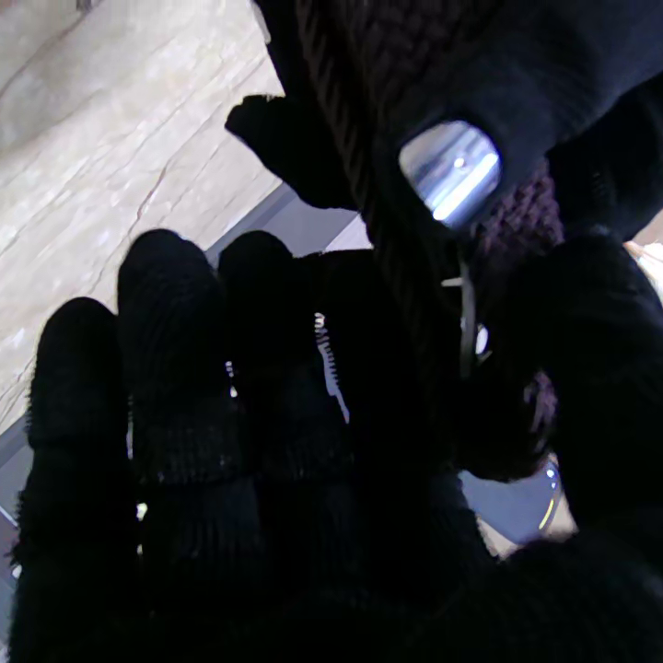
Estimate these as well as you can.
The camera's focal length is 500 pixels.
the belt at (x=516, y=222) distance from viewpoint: 89 millimetres
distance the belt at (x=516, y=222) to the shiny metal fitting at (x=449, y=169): 20 millimetres
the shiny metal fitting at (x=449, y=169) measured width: 13 millimetres
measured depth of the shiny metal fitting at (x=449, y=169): 77 millimetres
